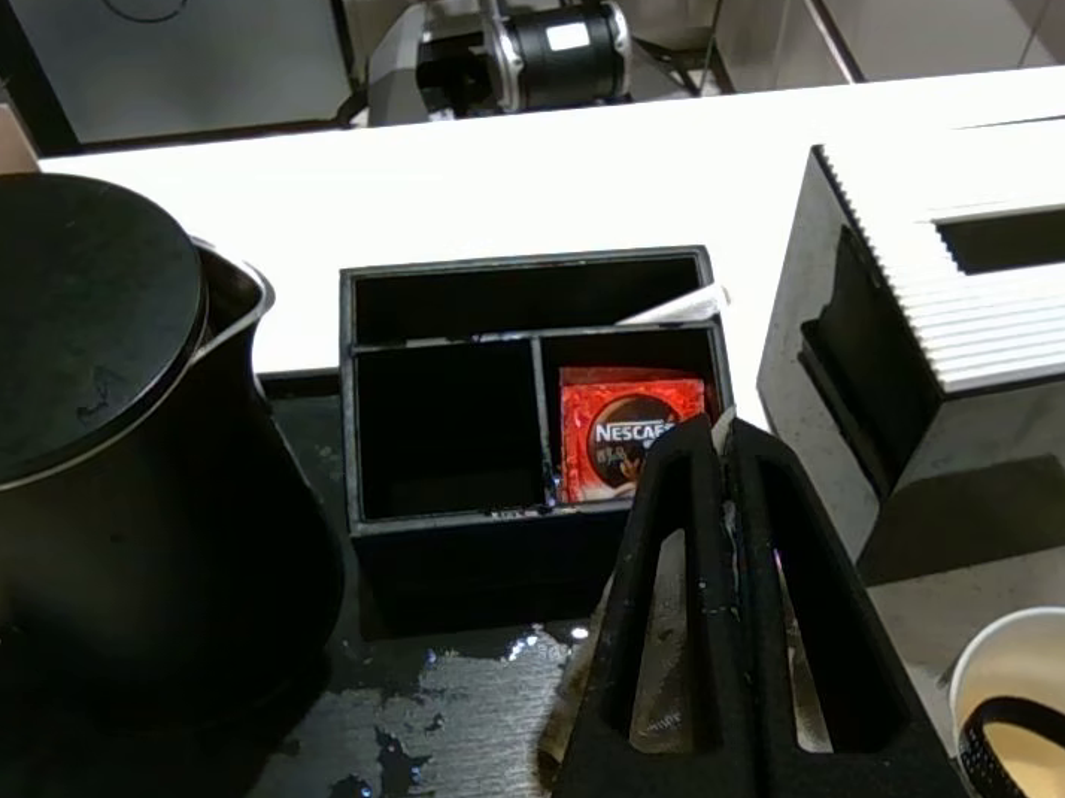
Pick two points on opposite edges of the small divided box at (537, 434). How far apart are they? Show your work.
True span ≈ 16.1 cm
Edge pixels: (526, 257), (550, 620)
Span in the image = √((550 - 526)² + (620 - 257)²) = 364 px
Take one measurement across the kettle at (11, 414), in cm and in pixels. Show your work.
True span ≈ 15.3 cm
Edge pixels: (11, 175), (11, 645)
Span in the image = 645 - 175 = 470 px
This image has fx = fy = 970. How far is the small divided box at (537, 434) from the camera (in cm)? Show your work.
Depth = focal length × true span / span in the image = 970 × 16.1 / 364 = 42.9 cm
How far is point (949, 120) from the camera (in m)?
0.643
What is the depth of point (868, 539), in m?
0.410
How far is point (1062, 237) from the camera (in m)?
0.375
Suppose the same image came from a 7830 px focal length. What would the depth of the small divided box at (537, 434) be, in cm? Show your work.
Depth = focal length × true span / span in the image = 7830 × 16.1 / 364 = 346.3 cm
